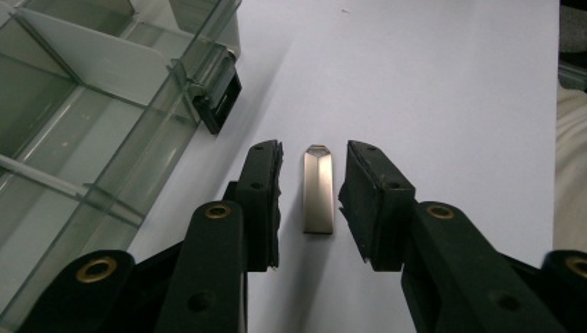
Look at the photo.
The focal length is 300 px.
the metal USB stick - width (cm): 1.3
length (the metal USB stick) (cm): 3.9
